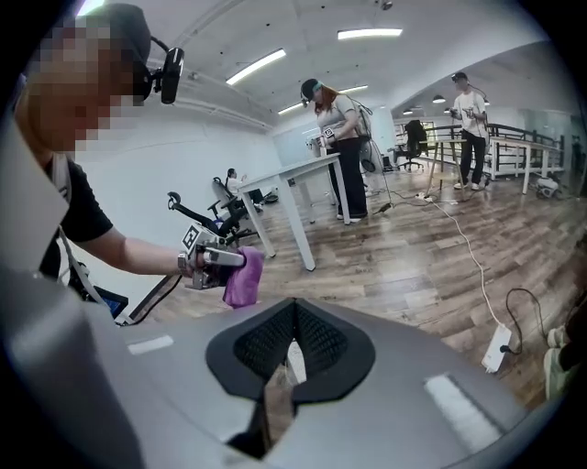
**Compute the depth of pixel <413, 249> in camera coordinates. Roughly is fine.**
0.9 m

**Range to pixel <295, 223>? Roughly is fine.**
0.9 m

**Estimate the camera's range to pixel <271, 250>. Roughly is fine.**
1.4 m

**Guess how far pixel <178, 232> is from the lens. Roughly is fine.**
2.0 m

